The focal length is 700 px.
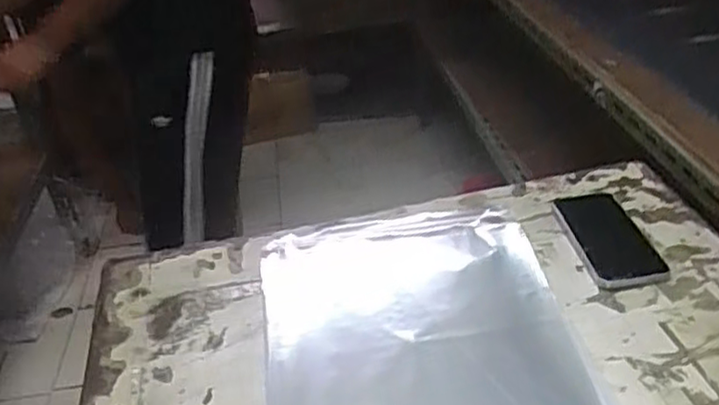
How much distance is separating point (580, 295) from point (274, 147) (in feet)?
5.513

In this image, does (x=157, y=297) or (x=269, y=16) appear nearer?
(x=157, y=297)

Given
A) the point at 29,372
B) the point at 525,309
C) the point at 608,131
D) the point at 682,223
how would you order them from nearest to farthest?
1. the point at 525,309
2. the point at 682,223
3. the point at 608,131
4. the point at 29,372

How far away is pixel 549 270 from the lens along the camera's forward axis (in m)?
0.775

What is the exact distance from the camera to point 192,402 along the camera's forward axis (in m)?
0.666

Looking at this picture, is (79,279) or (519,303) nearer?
(519,303)

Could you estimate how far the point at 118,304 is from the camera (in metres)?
0.778

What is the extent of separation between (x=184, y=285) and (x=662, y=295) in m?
0.519

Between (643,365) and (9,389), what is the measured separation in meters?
1.585

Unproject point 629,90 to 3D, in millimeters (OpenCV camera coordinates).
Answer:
(396, -164, 1028)

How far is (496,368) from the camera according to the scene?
663mm

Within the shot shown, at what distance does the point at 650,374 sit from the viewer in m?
0.642

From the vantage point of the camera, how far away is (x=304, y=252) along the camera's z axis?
84.5 centimetres

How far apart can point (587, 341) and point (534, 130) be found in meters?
1.027

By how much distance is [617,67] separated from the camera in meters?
1.056

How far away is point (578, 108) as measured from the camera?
1.554 m

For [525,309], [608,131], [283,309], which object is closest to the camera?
[525,309]

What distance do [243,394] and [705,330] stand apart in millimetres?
449

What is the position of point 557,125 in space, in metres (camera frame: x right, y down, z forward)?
(0.453, -0.176, 1.602)

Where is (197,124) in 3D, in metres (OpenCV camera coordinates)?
(-0.423, -0.205, 1.831)

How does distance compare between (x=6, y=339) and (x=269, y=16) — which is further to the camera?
(x=269, y=16)

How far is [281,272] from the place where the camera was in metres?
0.856

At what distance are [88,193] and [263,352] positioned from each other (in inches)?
64.50
